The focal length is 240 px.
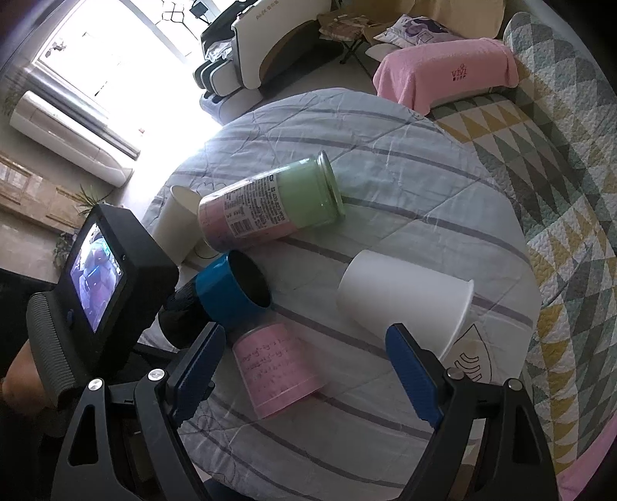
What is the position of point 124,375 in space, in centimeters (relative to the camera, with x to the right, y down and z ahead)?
(-9.6, 6.0, 9.0)

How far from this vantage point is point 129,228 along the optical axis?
105 mm

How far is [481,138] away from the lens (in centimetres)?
48.4

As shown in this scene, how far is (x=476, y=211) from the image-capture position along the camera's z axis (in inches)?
7.04

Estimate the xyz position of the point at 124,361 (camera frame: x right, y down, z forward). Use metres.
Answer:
(-0.095, 0.051, 0.091)

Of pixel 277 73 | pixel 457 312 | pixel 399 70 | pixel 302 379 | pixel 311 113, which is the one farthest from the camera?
pixel 277 73

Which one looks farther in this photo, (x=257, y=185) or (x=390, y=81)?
(x=390, y=81)

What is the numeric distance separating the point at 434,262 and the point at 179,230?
25.5 centimetres

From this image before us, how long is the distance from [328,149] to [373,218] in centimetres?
10.1

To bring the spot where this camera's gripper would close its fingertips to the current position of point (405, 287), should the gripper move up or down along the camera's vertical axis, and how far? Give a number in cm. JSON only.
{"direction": "up", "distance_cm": 2.2}

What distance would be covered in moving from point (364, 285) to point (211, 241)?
0.15 meters

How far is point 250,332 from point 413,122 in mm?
282

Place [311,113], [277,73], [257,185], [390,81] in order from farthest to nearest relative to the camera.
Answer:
[277,73]
[390,81]
[311,113]
[257,185]

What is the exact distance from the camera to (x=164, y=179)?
1.50 meters

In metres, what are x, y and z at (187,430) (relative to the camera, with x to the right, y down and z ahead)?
(-0.150, 0.212, 0.221)

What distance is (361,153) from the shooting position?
23.2 centimetres

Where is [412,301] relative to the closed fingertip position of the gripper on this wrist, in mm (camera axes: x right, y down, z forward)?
(63, -14, 1)

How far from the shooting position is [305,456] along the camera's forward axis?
0.575 ft

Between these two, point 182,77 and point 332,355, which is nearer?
point 332,355

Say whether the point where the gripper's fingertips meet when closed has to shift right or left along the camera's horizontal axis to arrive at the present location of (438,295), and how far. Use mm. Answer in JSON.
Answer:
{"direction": "right", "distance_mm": 77}

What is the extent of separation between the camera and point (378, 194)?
21.6 centimetres

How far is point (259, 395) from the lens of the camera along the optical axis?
0.15 metres

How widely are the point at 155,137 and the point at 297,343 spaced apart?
8.592 ft

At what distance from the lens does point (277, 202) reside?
0.19m

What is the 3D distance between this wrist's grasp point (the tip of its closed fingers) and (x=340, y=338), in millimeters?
78

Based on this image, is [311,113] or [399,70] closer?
[311,113]

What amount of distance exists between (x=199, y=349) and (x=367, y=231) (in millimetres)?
174
